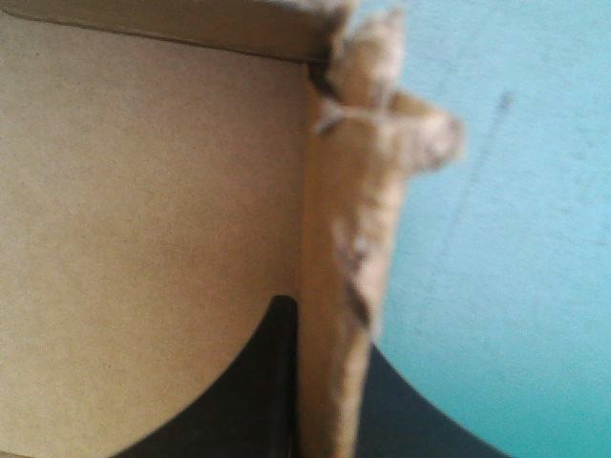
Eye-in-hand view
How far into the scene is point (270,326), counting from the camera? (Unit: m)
It's roughly 0.101 m from the lens.
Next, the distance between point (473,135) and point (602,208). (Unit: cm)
roughly 7.2 cm
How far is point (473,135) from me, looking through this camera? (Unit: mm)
Around 227 mm.
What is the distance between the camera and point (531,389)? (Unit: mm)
Approximately 244 mm.
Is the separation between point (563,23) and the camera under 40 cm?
Yep.
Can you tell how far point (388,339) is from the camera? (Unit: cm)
Somewhere near 24.3 cm.
